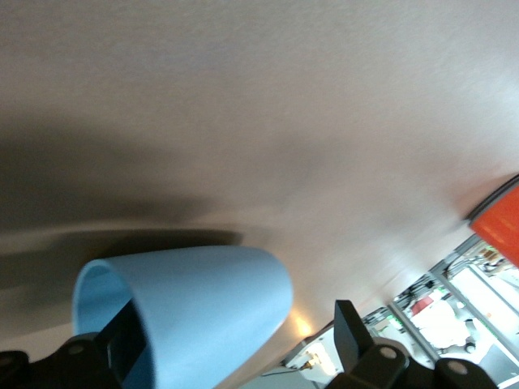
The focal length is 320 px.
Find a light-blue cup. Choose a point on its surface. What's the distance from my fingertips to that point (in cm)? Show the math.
Where the fingertips would meet: pixel (242, 316), depth: about 16.4 cm
Light-blue cup: pixel (212, 303), depth: about 13.7 cm
Forward = object depth - fingertip depth = 13.7 - 16.4 = -2.7 cm
Right of the fingertips: about -1.2 cm
Down from the fingertips: about -1.6 cm
Straight-line distance = sqrt(forward^2 + right^2 + down^2) = sqrt((-2.7)^2 + (-1.2)^2 + (-1.6)^2) = 3.4 cm
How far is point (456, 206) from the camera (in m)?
0.584
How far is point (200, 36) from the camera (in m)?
0.101
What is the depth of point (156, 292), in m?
0.124
